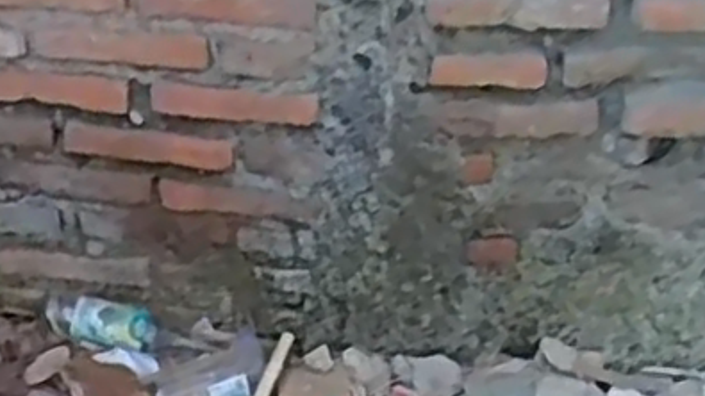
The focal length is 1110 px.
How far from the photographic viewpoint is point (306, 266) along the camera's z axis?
1.525 metres

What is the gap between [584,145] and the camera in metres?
1.492

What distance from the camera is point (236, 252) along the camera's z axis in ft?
5.009

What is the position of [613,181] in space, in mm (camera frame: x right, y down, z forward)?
(352, -23, 1497)

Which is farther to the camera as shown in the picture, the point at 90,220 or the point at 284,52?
the point at 90,220

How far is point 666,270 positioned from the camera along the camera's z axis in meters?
1.576

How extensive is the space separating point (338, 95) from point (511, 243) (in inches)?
12.74

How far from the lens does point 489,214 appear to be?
1.495 meters

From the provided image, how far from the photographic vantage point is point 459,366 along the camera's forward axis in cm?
156.6

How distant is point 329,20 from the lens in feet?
4.425

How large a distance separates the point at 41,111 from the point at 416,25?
1.655 ft

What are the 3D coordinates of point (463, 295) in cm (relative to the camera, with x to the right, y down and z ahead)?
(15.3, 13.5, 154.0)

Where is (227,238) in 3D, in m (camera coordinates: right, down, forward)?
(-0.170, 0.055, 1.516)

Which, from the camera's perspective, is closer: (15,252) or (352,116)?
(352,116)

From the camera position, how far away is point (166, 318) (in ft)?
5.178

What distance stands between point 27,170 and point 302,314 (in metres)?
0.422

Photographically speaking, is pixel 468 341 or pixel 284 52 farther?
pixel 468 341

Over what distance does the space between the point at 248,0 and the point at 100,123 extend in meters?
0.273

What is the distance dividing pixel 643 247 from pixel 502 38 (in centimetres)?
38.8

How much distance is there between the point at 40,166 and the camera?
1.501 metres

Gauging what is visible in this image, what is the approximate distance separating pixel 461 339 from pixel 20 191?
0.642m
